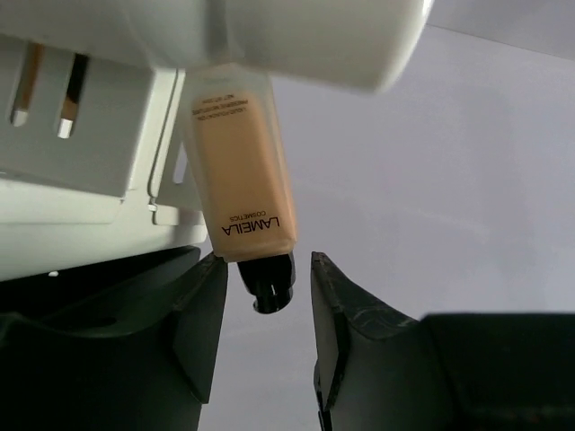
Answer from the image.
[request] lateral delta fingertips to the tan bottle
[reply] Approximately 0.8 centimetres left.
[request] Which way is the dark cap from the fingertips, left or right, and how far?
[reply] 0.2 centimetres right to line up with the dark cap.
